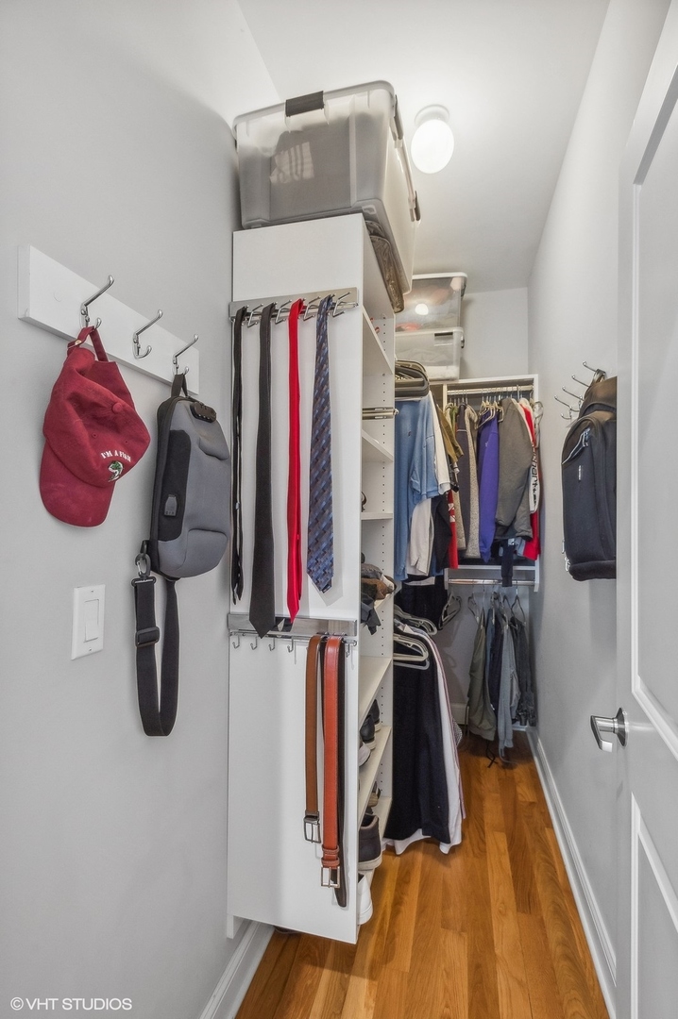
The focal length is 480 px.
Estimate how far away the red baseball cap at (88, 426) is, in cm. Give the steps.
Edges: (99, 333), (43, 503)
Real span ≈ 28.3 cm
Span in the image = sqrt((99 - 43)^2 + (503 - 333)^2) = 179 px
Depth = focal length * real span / span in the image = 480 * 28.3 / 179 = 75.9 cm
